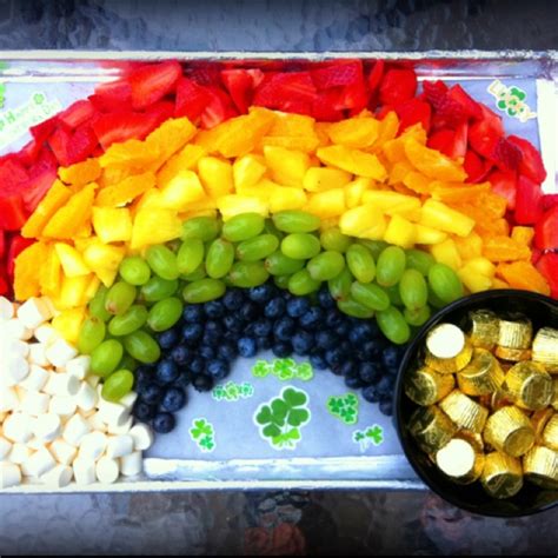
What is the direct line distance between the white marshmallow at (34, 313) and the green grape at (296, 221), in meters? Around 0.168 meters.
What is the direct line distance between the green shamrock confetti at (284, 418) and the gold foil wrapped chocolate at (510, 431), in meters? Around 0.149 meters.
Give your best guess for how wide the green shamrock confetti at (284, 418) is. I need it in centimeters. Around 4.0 centimeters.
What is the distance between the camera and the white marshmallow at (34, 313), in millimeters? Around 698 millimeters.
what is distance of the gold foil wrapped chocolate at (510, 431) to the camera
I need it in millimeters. Around 667 millimeters.
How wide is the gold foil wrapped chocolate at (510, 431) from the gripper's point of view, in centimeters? Around 3.0 centimeters.
